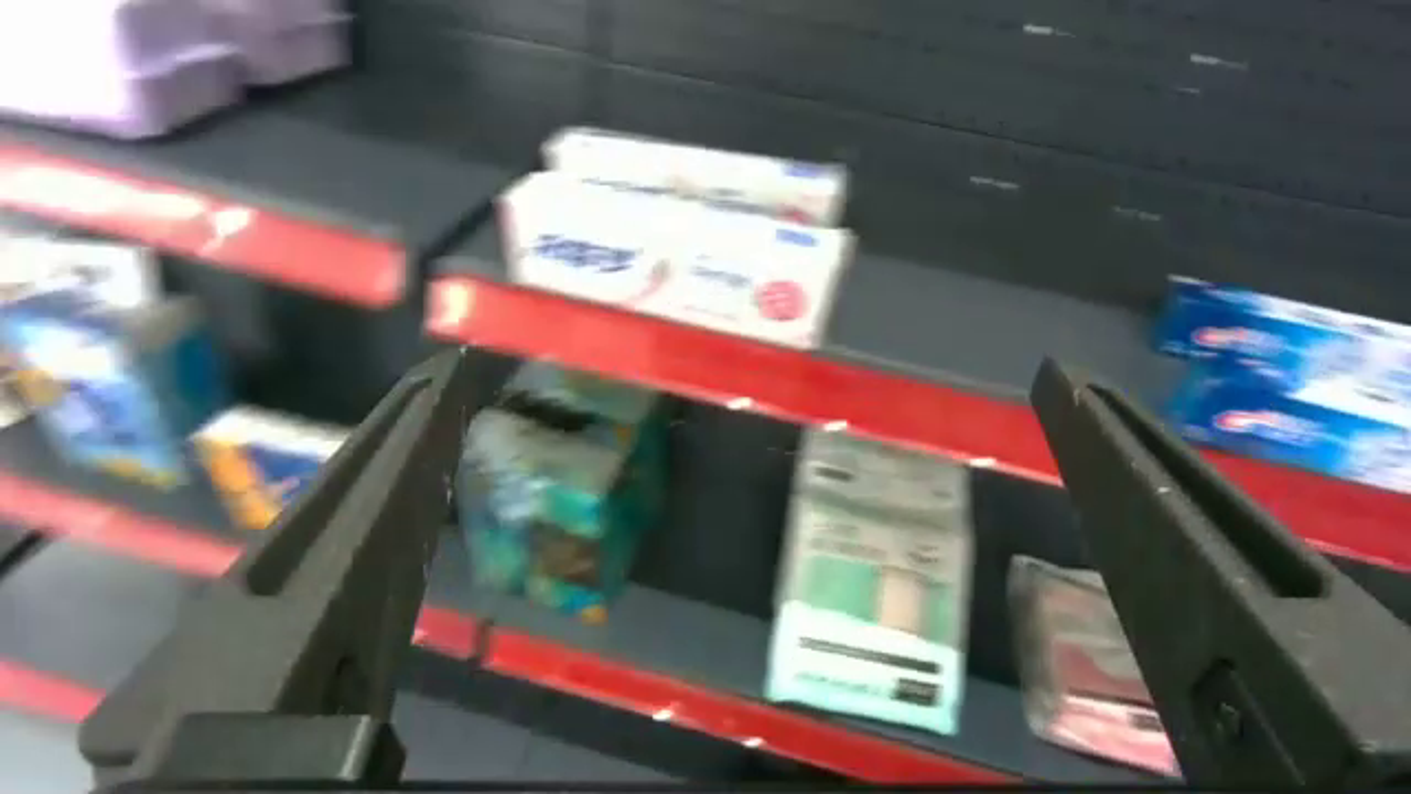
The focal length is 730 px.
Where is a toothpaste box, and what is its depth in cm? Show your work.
Location: (728, 272)
Endpoints: (658, 313), (680, 200)
Span in the image = sqrt((680 - 658)^2 + (313 - 200)^2) = 115 px
True span: about 6.7 cm
Distance = focal length * true span / span in the image = 730 * 6.7 / 115 = 42.5 cm
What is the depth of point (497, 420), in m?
0.626
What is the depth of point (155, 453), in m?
0.763
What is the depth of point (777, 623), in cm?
73.3
